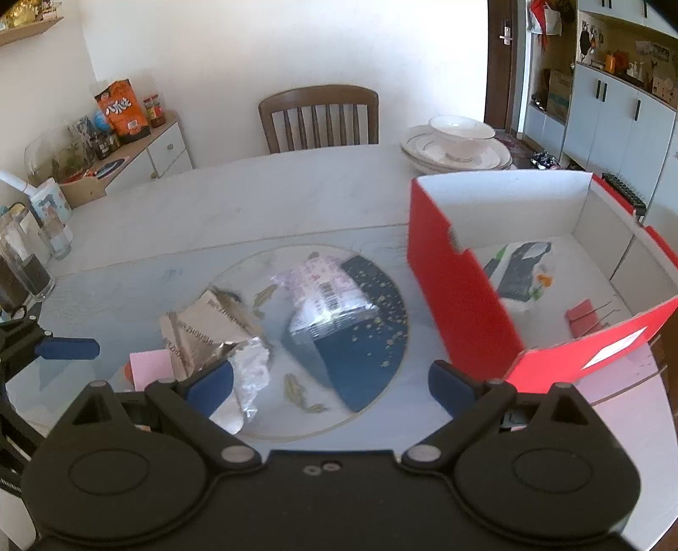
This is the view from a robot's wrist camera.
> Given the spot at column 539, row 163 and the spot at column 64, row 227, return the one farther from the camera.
The spot at column 539, row 163.
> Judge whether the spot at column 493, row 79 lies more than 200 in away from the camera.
No.
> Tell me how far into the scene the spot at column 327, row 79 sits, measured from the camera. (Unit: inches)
40.3 in.
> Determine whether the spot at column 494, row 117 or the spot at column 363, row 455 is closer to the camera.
The spot at column 363, row 455.
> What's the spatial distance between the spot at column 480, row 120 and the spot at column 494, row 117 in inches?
77.2 in.
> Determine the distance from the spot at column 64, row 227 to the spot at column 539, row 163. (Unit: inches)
114.3 in.
